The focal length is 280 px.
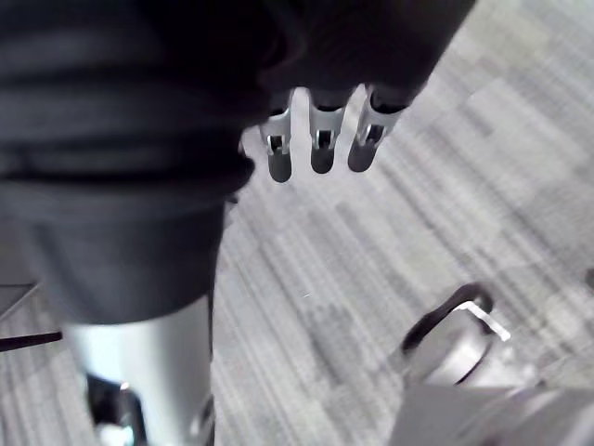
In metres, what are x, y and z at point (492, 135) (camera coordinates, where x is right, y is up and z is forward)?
(0.421, 0.204, 0.579)

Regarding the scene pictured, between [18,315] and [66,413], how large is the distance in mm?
344

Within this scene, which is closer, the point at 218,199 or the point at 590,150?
the point at 218,199

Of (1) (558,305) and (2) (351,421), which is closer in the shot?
(1) (558,305)

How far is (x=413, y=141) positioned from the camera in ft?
2.063

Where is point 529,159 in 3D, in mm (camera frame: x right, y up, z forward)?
(474, 147, 548)

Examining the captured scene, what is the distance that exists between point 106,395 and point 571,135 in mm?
786

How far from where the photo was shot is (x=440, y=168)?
1.964 feet

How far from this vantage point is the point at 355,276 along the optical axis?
0.615 meters

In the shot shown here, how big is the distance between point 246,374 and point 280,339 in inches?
4.82

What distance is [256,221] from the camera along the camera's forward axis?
2.406ft

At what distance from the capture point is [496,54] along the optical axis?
60.7 centimetres

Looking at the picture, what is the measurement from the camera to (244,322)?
0.692 metres

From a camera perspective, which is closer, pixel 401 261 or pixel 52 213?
pixel 52 213

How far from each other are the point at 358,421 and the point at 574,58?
86.1cm

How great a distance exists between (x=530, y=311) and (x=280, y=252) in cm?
50.3

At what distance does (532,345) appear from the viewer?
0.490 m

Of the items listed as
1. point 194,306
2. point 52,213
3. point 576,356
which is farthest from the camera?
point 576,356

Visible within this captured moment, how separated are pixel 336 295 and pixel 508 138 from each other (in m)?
0.477

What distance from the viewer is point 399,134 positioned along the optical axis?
2.107 ft

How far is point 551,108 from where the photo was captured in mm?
552

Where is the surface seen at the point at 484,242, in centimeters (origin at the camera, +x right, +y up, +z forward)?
(38.0, -1.8, 54.6)

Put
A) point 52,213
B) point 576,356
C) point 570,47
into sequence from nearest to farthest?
point 52,213, point 576,356, point 570,47
